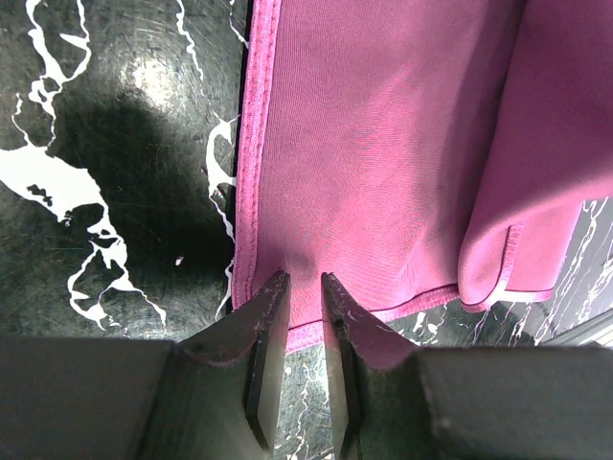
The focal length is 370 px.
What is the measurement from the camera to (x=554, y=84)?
15.7cm

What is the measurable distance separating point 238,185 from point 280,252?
0.113 ft

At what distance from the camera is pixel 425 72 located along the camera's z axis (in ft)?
0.487

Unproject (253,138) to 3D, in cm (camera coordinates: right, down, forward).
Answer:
(-1.7, -3.0, 11.9)

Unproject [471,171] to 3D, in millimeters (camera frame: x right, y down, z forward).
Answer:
(84, -32, 192)

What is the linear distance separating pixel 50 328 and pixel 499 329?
0.314 metres

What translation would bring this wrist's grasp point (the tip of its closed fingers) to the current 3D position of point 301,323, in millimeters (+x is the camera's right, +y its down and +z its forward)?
(-1, 21, 18)

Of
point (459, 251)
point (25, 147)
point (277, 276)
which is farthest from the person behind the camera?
point (459, 251)

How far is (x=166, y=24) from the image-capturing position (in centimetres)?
9.5

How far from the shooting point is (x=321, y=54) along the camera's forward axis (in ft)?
0.397

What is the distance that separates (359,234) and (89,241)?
105mm

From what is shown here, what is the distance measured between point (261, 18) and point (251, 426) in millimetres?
105

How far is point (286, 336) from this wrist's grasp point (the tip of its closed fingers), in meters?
0.027

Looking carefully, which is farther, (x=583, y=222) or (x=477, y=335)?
(x=583, y=222)

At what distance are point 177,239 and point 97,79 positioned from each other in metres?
0.051

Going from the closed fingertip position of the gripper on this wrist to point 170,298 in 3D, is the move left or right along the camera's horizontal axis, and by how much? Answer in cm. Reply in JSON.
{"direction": "left", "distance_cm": 4.5}

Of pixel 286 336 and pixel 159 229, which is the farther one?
pixel 286 336

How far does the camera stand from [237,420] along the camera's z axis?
59mm

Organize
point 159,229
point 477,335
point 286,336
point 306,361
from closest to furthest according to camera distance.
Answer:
point 159,229 < point 286,336 < point 306,361 < point 477,335

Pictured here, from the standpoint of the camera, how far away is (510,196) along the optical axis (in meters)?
0.180

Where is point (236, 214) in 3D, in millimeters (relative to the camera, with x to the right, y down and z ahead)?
(-24, -7, 126)

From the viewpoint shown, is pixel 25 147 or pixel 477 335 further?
pixel 477 335

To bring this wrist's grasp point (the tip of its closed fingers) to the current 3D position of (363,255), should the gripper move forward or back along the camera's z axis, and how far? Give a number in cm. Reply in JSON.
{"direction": "forward", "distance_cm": 2.4}

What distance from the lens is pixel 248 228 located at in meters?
0.131

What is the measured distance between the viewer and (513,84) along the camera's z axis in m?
0.172

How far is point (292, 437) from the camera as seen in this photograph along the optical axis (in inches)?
8.11

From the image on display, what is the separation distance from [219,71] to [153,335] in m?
0.091
